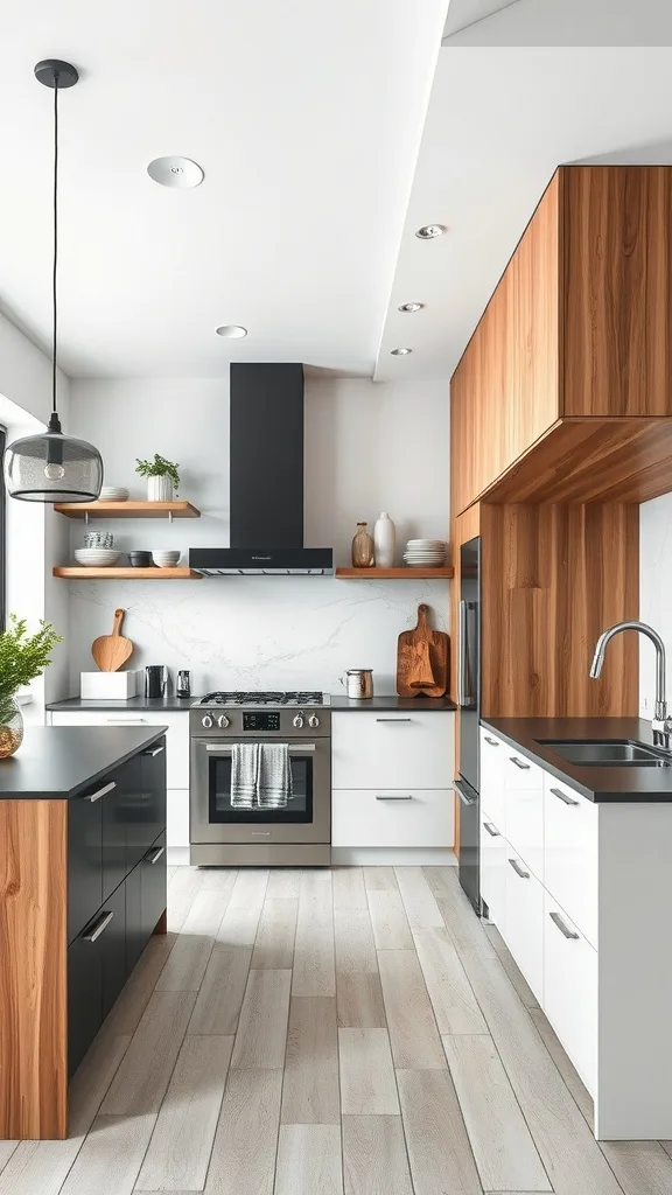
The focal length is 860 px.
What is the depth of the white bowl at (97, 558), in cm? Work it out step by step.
Edge pixels: (74, 557), (120, 557)
Real size ≈ 25.8 cm
Apparent size = 120 − 74 = 46 px
Distance from the camera = focal length × real size ÷ apparent size = 860 × 25.8 ÷ 46 = 482.3 cm
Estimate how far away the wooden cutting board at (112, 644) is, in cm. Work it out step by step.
Edge pixels: (125, 613), (93, 659)
Real size ≈ 32.5 cm
Apparent size = √((125 − 93)² + (659 − 613)²) = 56 px
Distance from the camera = focal length × real size ÷ apparent size = 860 × 32.5 ÷ 56 = 499.1 cm
